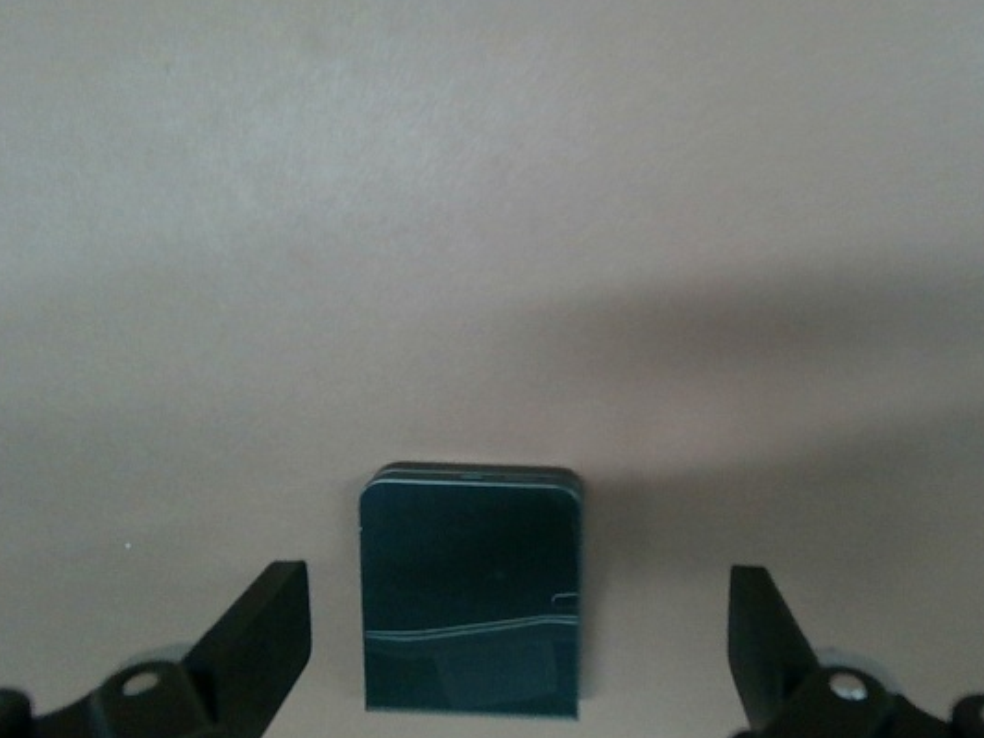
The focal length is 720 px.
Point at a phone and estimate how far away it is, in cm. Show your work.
Position in the image: (470, 546)
Edge pixels: (467, 711), (471, 467)
Size in pixels = √((471 - 467)² + (711 - 467)²) = 244 px
Real size ≈ 8.2 cm
Distance from the camera = focal length × real size / size in pixels = 720 × 8.2 / 244 = 24.2 cm
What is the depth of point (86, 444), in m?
0.244
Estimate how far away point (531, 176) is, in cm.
22.8
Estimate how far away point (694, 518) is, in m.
0.239
